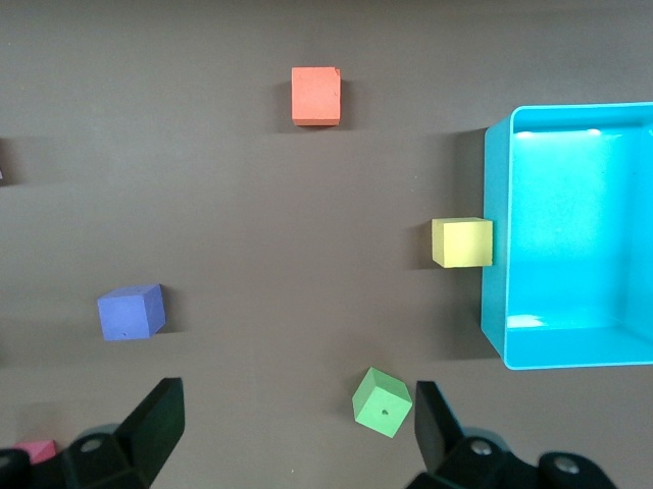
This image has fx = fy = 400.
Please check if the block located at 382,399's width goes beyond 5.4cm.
Yes.
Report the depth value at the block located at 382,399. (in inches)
21.4in.
